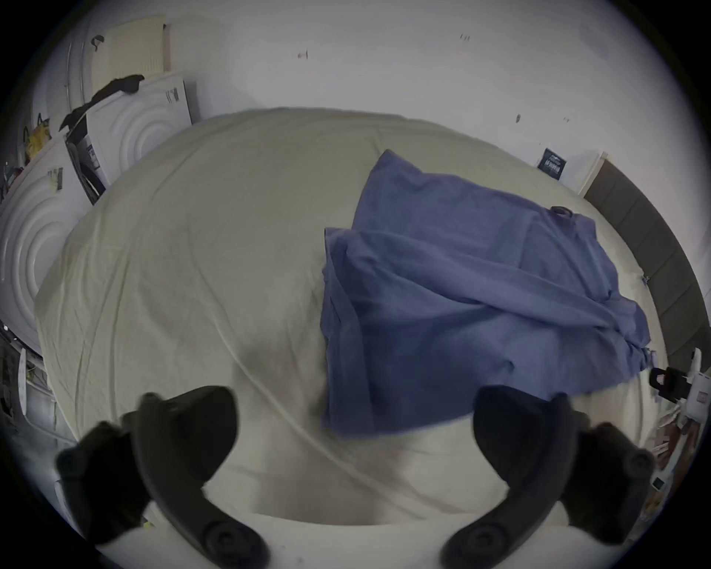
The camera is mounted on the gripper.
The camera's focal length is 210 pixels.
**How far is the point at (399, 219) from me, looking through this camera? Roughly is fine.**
Its depth is about 18 centimeters.

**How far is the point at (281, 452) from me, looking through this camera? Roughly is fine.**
Its depth is about 9 centimeters.

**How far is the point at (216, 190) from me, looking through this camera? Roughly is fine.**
Its depth is about 22 centimeters.

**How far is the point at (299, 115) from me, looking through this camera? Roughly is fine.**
Its depth is about 42 centimeters.

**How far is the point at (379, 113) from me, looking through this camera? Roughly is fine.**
Its depth is about 44 centimeters.

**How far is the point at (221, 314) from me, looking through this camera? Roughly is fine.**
Its depth is about 13 centimeters.

